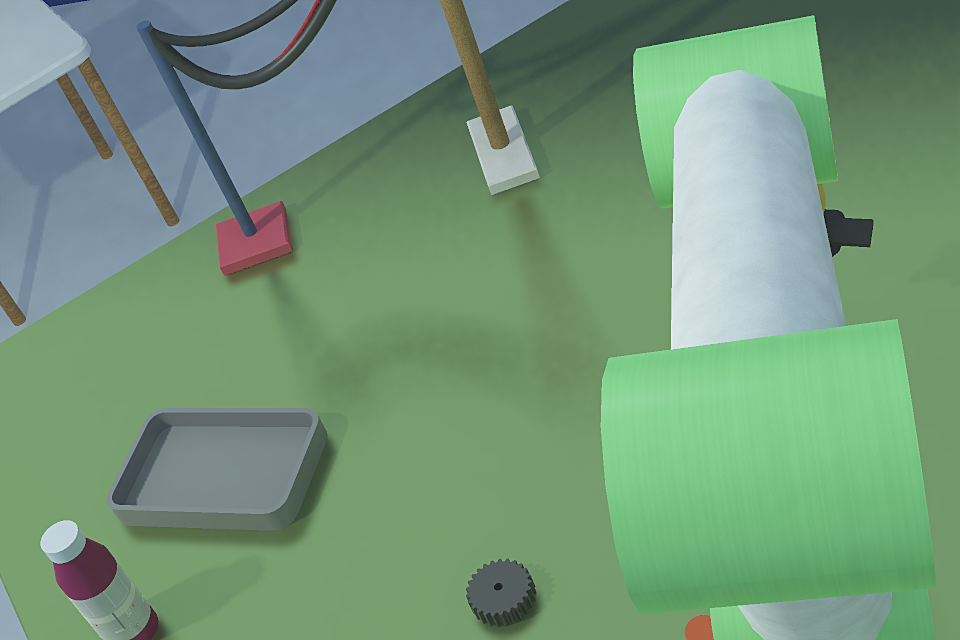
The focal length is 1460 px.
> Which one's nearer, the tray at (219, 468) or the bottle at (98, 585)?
bottle
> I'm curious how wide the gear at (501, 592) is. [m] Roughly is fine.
0.05
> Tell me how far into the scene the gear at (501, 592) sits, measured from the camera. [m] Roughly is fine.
1.08
